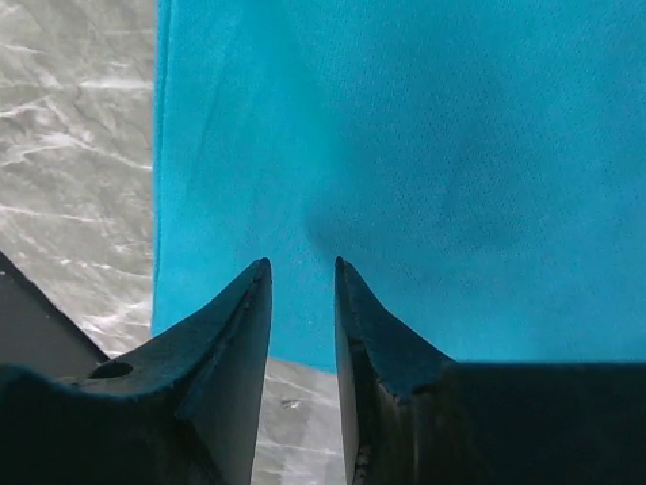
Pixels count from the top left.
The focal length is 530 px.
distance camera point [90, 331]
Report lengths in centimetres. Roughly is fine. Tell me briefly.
Close to 24 centimetres.

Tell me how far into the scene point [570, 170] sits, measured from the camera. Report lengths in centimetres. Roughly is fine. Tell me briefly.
I'd say 15 centimetres.

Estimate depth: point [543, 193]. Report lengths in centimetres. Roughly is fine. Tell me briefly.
I'd say 15 centimetres.

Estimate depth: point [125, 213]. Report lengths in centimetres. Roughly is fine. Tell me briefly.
Estimated at 18 centimetres.

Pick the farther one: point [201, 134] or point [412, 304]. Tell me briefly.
That would be point [412, 304].

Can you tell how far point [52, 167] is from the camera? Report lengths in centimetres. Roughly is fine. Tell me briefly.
17 centimetres.

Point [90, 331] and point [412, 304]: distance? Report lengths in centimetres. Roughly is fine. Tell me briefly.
Close to 14 centimetres.

